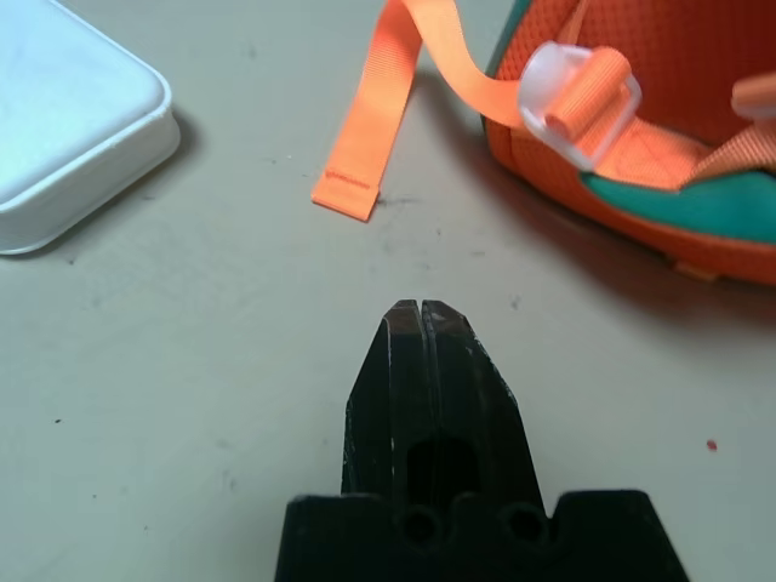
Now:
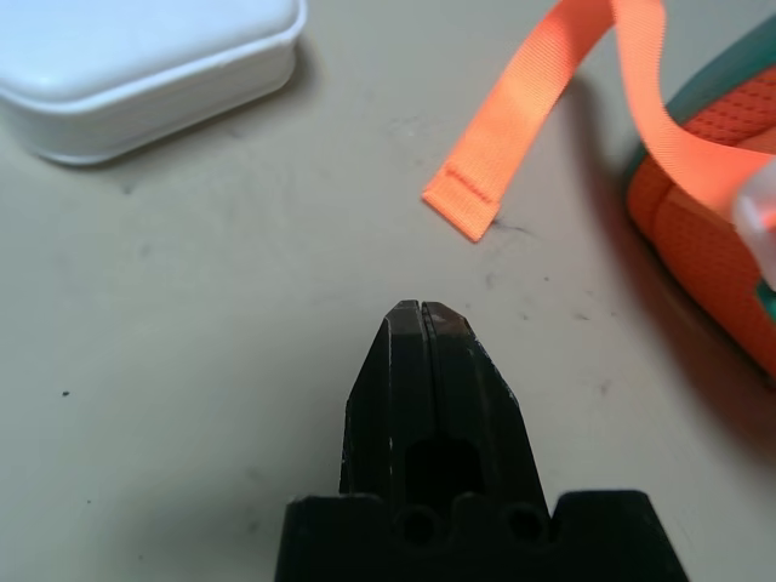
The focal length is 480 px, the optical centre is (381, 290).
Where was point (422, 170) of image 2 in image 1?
[308, 179]
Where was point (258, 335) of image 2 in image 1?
[202, 341]
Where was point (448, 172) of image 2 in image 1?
[328, 175]
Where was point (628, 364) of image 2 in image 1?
[531, 279]
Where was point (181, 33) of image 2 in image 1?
[78, 133]
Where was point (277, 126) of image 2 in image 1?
[178, 182]
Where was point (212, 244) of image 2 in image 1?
[147, 283]
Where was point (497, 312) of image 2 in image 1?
[401, 270]
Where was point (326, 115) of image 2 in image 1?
[217, 162]
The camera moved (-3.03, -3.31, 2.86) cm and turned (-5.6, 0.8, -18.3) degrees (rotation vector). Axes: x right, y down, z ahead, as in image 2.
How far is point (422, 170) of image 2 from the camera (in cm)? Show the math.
Match in image 1: (308, 179)
Lens distortion: small
With the camera's turn undone = (308, 179) rotated by (5.6, -0.8, 18.3) degrees = (346, 110)
Disparity in x = 346 - 422 = -76 px
Pixels from centre = 346 - 381 = -35 px
Depth = (focal length * move right - pixels from centre * move ahead) / disparity = (480 * (-3.03) - (-35) * 2.86) / (-76) = (-1454.4 - (-100.1)) / (-76) = -1354.3 / (-76) = 17.8 cm
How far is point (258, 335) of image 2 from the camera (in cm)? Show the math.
Match in image 1: (202, 341)
Lens distortion: small
With the camera's turn undone = (202, 341) rotated by (5.6, -0.8, 18.3) degrees = (195, 235)
Disparity in y = 235 - 335 = -100 px
Pixels from centre = 235 - 290 = -55 px
Depth = (focal length * move down - pixels from centre * move ahead) / disparity = (480 * (-3.31) - (-55) * 2.86) / (-100) = (-1588.8 - (-157.3)) / (-100) = -1431.5 / (-100) = 14.3 cm
